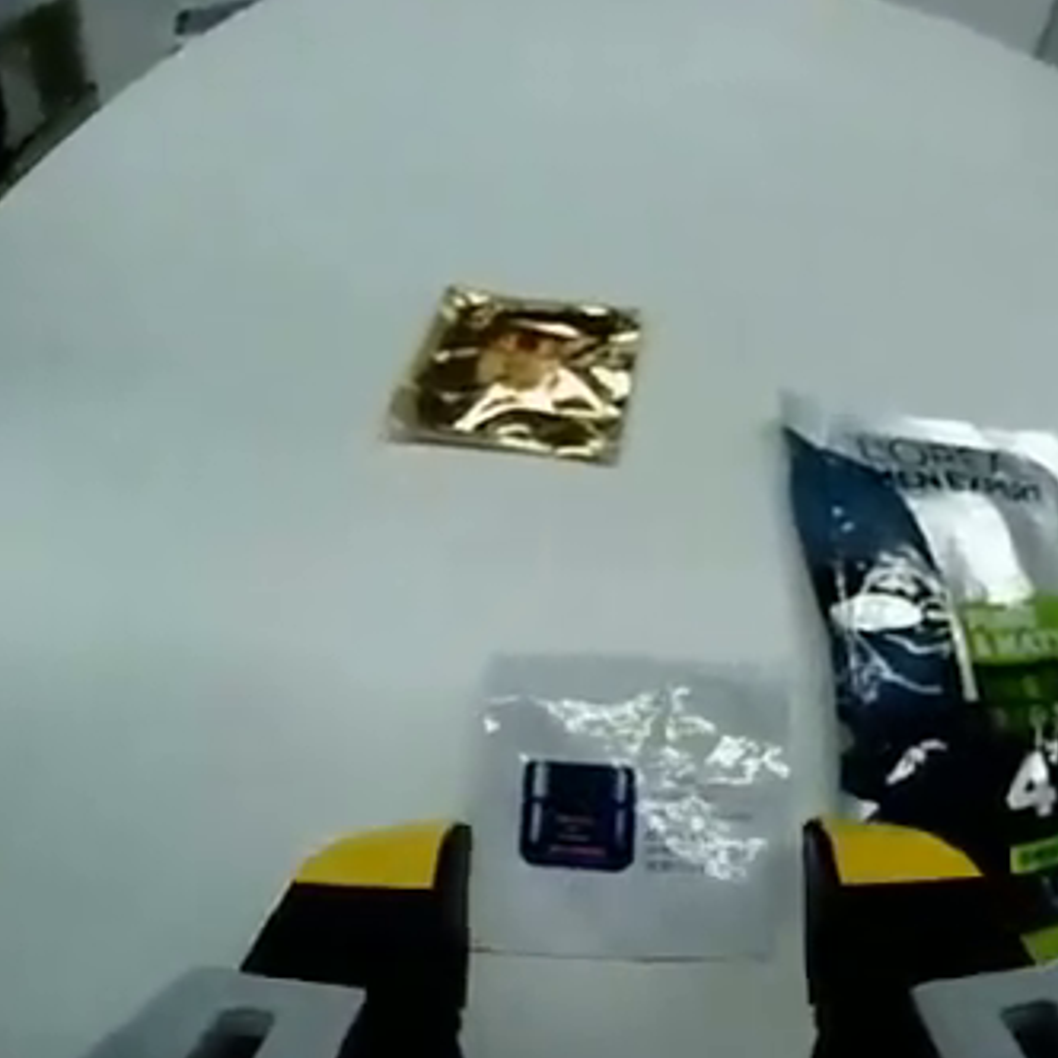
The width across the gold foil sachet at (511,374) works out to 63 millimeters.
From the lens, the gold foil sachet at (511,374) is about 187 millimeters away.
